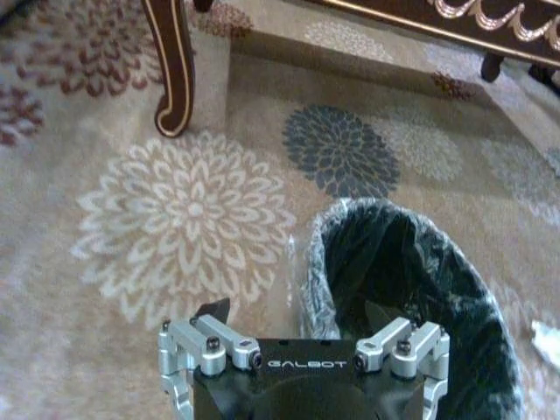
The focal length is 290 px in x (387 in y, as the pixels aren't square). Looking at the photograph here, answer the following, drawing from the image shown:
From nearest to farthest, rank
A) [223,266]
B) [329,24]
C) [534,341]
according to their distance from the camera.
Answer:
1. [223,266]
2. [534,341]
3. [329,24]

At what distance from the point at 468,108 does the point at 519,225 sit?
1.826 feet

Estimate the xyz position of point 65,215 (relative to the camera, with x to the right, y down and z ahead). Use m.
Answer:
(-0.422, 0.008, 0.542)

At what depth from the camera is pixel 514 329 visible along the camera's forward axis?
64.0cm

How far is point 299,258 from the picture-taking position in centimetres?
30.1

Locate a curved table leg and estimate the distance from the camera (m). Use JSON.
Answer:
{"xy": [175, 69], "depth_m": 0.636}

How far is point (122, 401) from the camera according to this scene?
1.331ft

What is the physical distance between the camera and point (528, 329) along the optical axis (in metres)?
0.648

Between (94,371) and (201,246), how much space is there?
0.761 feet

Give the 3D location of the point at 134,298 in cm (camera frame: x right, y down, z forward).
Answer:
(-26.0, 11.5, 48.8)

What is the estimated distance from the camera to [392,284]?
0.399 m

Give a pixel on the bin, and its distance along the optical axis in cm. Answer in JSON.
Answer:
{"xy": [411, 289], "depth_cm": 38.3}

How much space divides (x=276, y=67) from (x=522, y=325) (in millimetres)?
936

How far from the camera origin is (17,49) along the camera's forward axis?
777 mm

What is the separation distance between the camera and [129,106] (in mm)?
757

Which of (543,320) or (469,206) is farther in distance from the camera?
(469,206)

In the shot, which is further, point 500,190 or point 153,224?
point 500,190

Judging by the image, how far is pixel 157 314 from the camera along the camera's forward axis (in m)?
0.482

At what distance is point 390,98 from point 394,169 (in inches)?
14.60
